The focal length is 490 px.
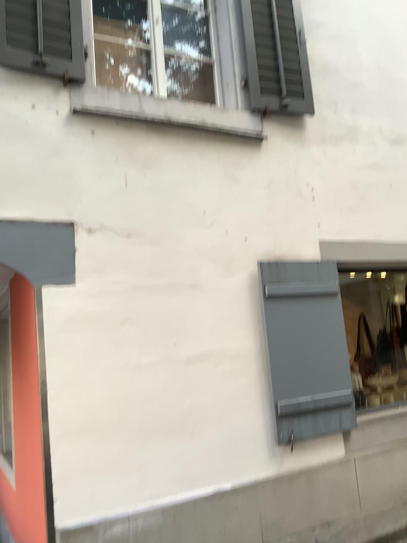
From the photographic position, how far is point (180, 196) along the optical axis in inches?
129

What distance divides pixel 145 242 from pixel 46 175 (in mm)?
711

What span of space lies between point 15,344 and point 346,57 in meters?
3.55

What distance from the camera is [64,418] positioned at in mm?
2699

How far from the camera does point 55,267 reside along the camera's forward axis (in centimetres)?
283

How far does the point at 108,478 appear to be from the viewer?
2731 millimetres

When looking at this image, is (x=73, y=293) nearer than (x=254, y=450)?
Yes

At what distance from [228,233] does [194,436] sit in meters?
1.35

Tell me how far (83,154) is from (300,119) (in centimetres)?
179

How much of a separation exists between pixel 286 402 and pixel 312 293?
0.79m

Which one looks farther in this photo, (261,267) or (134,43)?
(134,43)

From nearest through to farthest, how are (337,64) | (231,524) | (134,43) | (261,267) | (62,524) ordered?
(62,524) → (231,524) → (261,267) → (134,43) → (337,64)

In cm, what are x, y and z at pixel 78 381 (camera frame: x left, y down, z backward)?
(70, 62, -278)

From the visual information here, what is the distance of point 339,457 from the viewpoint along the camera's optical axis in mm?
3471

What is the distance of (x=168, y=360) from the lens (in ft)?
10.00

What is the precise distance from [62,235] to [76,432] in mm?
1111

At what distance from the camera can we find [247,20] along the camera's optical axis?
3.71 meters

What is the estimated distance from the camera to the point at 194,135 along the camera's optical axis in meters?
3.41

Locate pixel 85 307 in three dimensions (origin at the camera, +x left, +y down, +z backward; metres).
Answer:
(0.69, 0.21, -2.88)

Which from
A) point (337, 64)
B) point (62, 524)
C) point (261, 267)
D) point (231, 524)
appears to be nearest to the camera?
point (62, 524)

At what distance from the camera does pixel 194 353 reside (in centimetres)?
313

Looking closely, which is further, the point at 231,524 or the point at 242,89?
the point at 242,89

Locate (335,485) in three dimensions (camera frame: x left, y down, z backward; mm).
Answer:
(-907, 1472, -3405)
